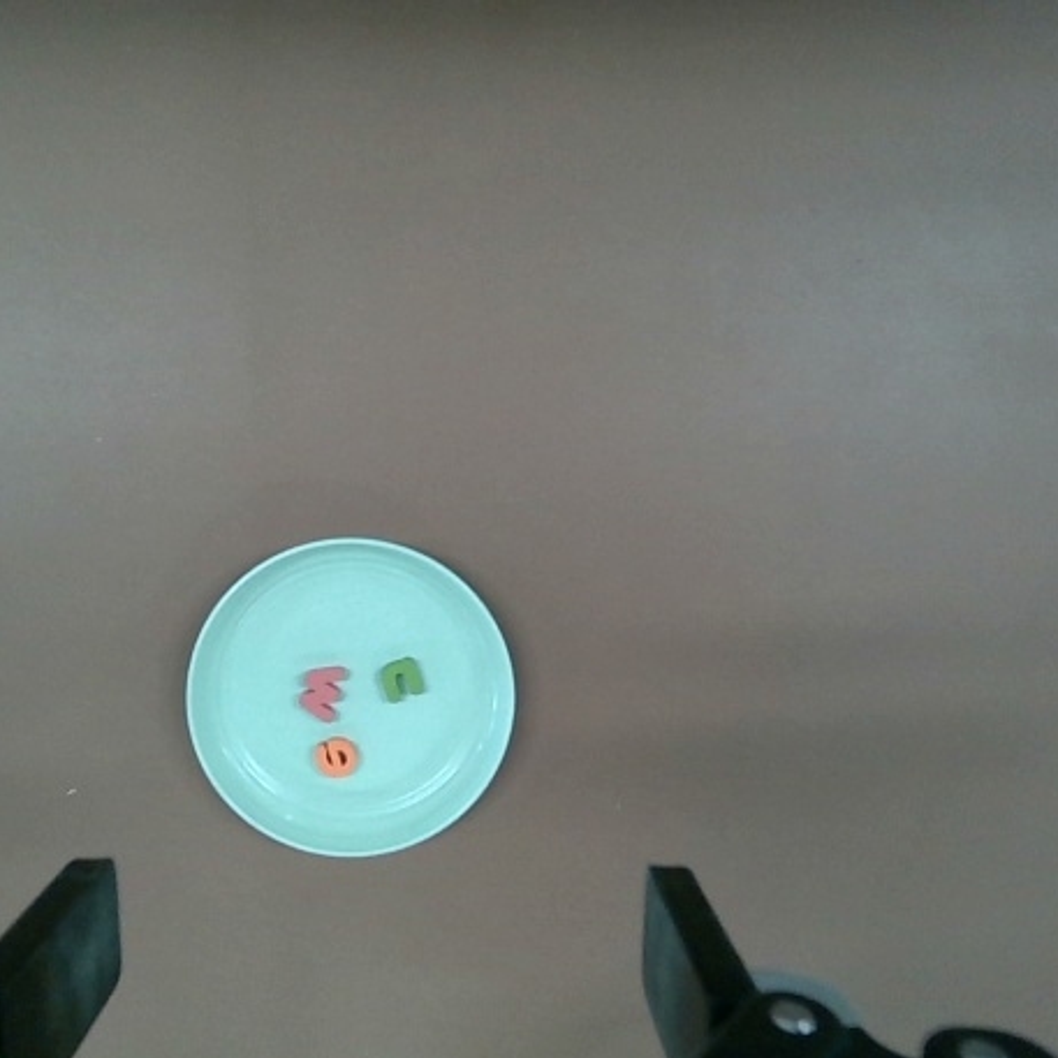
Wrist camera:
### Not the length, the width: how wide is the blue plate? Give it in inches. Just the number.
7.7

